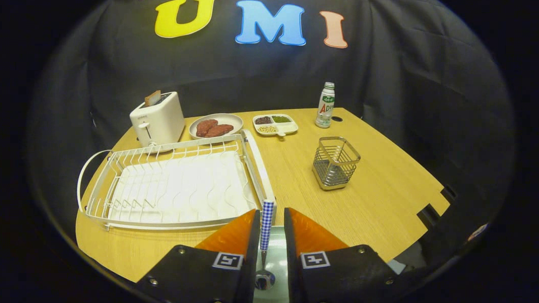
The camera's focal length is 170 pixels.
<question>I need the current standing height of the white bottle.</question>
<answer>186 millimeters</answer>
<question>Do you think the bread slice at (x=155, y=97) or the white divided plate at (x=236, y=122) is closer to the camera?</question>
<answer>the bread slice</answer>
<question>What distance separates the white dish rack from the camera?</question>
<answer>355 millimeters</answer>
